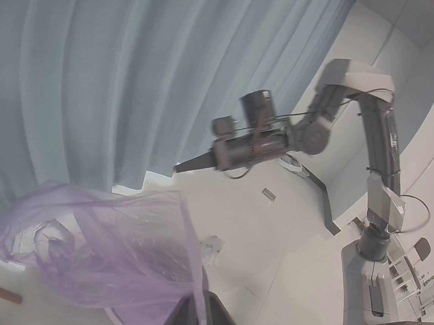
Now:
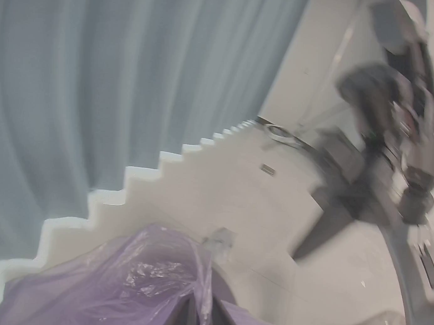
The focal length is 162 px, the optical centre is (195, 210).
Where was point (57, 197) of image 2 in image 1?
[90, 186]
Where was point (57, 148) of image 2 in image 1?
[100, 150]
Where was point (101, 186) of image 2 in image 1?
[123, 183]
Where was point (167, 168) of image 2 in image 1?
[179, 178]
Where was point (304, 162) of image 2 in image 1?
[308, 193]
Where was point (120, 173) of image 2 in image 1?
[141, 175]
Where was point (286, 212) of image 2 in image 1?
[276, 235]
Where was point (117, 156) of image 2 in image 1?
[141, 163]
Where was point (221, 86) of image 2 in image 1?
[239, 114]
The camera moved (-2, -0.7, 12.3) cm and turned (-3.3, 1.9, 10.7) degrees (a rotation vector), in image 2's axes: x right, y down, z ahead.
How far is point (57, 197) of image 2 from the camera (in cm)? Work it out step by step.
Same point in image 1: (90, 186)
Lens distortion: too large to triangulate
Depth by eye ≈ 34.1 cm
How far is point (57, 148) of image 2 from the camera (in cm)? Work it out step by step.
Same point in image 1: (100, 150)
Lens distortion: too large to triangulate
Depth by eye ≈ 26.4 cm
